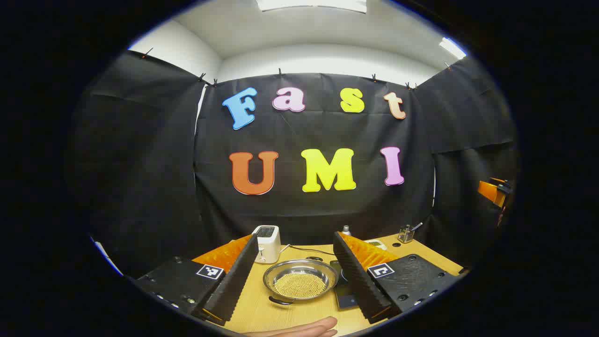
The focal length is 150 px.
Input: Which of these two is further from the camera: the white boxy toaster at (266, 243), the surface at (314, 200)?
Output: The surface at (314, 200), I'd say.
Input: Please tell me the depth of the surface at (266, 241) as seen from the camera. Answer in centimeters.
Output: It's 55cm away.
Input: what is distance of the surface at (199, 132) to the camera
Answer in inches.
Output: Estimated at 36in.
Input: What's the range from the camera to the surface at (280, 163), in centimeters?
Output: The depth is 91cm.
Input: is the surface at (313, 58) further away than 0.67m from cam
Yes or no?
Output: yes
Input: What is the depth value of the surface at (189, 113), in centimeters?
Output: Close to 80cm.
